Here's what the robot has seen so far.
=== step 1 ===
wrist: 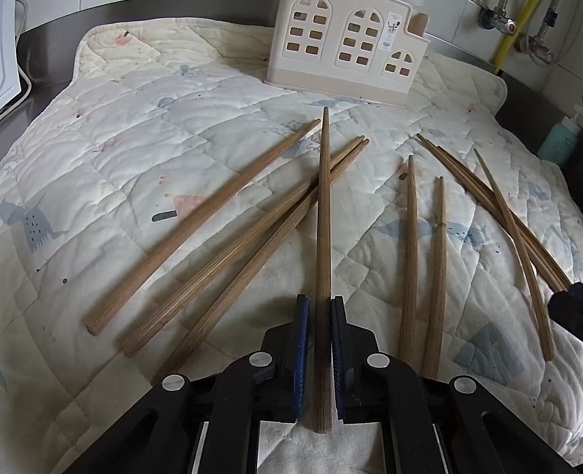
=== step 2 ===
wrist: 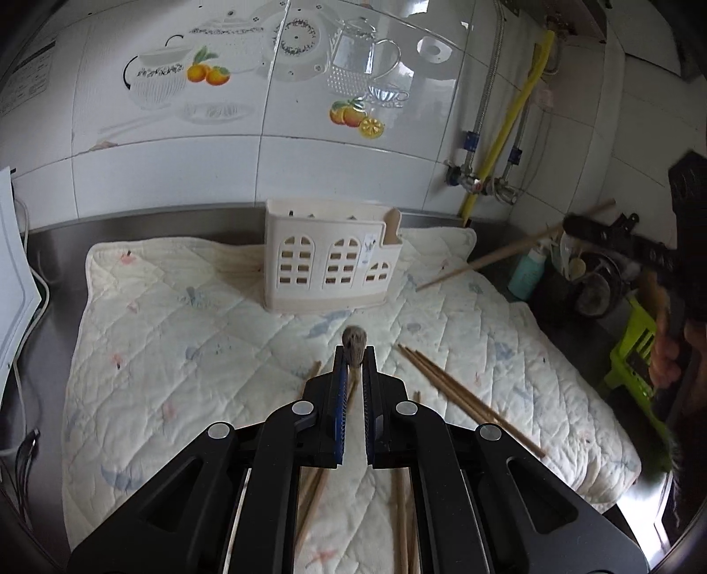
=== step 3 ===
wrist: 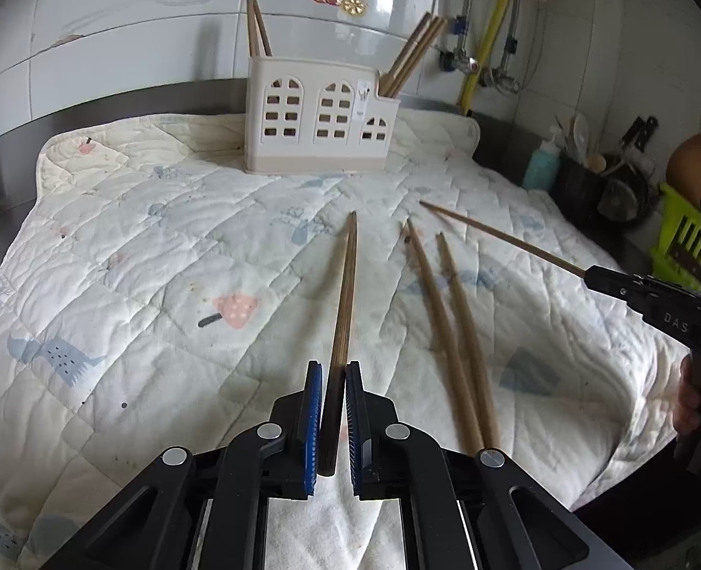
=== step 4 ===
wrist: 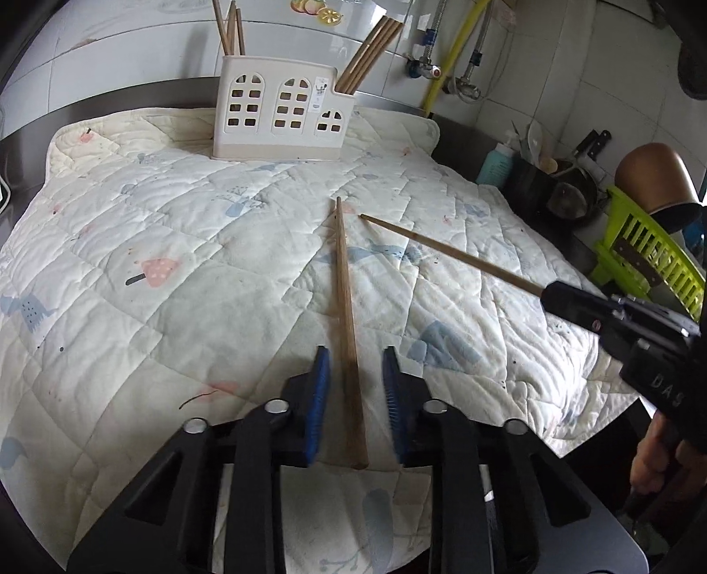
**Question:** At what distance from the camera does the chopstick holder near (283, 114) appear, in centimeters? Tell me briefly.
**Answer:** 29.1 centimetres.

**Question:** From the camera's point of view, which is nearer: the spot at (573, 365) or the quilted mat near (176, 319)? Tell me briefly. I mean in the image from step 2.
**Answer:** Closer: the quilted mat near (176, 319)

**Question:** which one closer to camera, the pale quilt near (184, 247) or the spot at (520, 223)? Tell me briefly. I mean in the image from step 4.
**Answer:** the pale quilt near (184, 247)

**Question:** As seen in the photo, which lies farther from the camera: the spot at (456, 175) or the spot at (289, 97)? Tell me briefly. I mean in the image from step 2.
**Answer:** It's the spot at (456, 175).

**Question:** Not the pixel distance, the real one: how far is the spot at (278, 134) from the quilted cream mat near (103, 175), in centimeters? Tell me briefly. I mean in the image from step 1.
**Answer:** 14.2 centimetres

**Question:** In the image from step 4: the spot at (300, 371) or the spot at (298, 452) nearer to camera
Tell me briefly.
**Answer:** The closer one is the spot at (298, 452).

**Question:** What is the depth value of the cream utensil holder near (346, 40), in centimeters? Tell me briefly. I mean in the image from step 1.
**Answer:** That's 26.2 centimetres.

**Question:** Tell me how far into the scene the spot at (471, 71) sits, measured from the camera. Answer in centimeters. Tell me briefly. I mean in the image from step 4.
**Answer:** I'd say 44.7 centimetres.

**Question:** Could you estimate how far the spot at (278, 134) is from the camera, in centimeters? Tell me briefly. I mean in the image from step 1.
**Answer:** 22.4 centimetres or so.

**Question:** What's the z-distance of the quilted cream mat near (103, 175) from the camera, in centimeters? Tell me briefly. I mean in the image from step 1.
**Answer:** Roughly 16.3 centimetres.

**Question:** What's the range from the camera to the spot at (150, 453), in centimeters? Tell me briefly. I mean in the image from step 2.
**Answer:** I'd say 16.2 centimetres.

